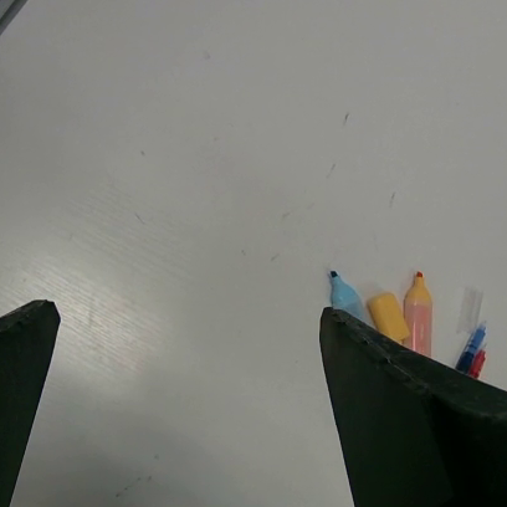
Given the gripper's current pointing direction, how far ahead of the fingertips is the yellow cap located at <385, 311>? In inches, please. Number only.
5.7
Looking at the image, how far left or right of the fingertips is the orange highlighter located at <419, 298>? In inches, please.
7.5 to the right
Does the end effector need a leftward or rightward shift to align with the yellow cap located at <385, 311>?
right
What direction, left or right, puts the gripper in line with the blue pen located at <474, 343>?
right
